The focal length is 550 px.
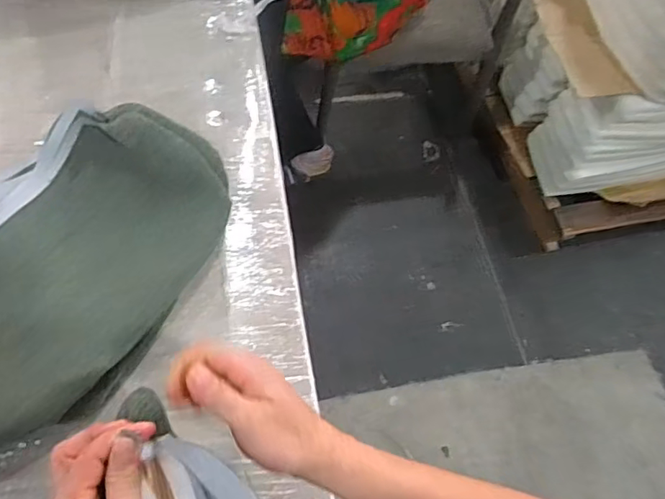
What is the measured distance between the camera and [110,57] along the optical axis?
2.801ft

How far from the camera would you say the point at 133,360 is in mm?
640

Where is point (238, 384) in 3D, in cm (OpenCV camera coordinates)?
(-7.4, 10.5, 42.3)

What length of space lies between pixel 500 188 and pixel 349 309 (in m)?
0.69

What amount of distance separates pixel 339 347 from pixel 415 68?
98.0 cm

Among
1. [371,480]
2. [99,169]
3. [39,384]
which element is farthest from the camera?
[99,169]

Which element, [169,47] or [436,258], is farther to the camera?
[436,258]

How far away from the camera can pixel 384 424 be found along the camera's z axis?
4.351 ft

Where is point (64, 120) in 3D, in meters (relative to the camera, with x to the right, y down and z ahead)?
(-0.365, -0.175, 0.712)

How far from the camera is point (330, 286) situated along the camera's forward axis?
1479mm

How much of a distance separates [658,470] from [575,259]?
0.56 metres

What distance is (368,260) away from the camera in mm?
1520

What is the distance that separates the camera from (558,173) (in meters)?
1.58

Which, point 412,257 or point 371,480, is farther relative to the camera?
point 412,257

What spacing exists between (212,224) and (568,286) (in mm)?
1299

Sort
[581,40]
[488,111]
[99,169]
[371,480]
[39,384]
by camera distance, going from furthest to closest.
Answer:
[488,111] → [581,40] → [99,169] → [39,384] → [371,480]

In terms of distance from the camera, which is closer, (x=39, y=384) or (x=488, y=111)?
(x=39, y=384)

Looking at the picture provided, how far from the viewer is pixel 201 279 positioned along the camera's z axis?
700 mm

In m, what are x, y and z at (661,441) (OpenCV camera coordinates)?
(0.797, 0.471, 1.456)

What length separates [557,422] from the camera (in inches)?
57.32

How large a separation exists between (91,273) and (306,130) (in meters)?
1.01

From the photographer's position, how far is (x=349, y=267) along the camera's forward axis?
1492mm

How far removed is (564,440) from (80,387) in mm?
1244
